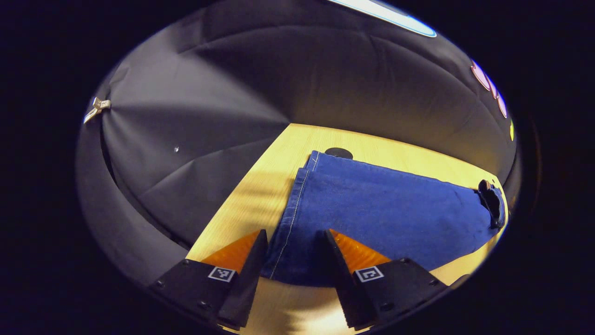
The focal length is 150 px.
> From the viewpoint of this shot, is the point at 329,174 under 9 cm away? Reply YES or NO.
NO.
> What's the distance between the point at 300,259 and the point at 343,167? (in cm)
16.4 cm.
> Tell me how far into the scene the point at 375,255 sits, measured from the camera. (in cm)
7.9 cm.
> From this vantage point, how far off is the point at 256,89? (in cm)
28.2 cm.
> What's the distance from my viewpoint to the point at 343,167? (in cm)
22.5 cm.
